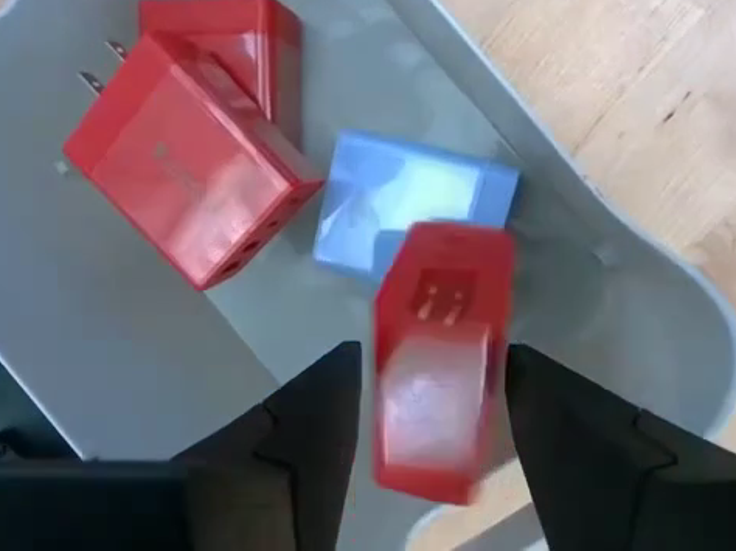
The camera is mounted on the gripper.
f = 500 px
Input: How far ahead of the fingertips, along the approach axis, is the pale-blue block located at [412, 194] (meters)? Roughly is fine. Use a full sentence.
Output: The fingertips would draw level with the pale-blue block located at [412, 194] after a forward move of 0.05 m.
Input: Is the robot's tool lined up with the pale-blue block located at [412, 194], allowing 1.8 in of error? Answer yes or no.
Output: Yes
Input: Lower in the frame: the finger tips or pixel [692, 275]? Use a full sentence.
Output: The finger tips are lower in the frame.
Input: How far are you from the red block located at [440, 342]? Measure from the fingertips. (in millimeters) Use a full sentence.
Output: Measured from the fingertips, the red block located at [440, 342] is 13 mm away.
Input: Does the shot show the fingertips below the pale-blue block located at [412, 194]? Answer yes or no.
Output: Yes.
